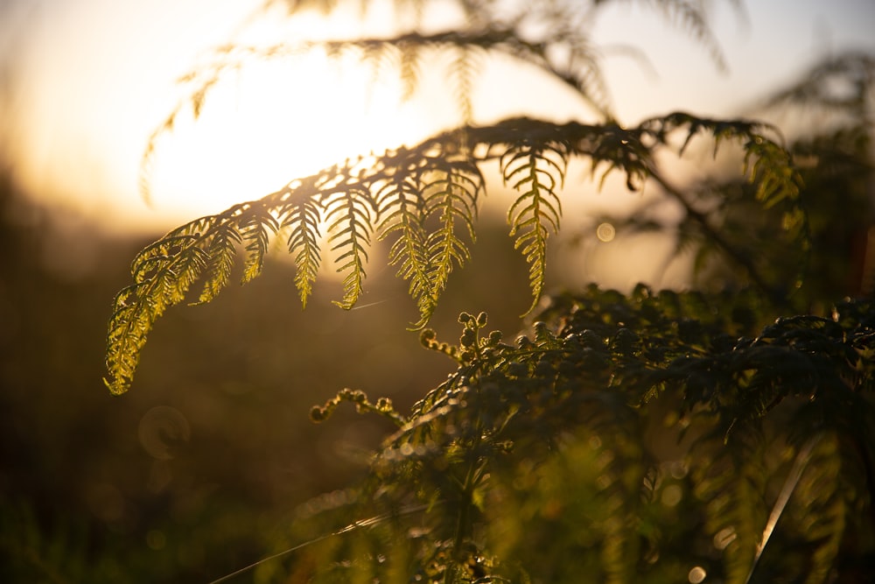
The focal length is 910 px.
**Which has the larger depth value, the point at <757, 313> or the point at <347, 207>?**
point at <757, 313>

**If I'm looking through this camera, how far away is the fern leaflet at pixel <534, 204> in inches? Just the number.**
15.9

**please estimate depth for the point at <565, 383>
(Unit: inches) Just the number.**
15.4

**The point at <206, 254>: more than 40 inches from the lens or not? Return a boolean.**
False

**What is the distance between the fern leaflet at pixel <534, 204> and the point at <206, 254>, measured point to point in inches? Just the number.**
5.9

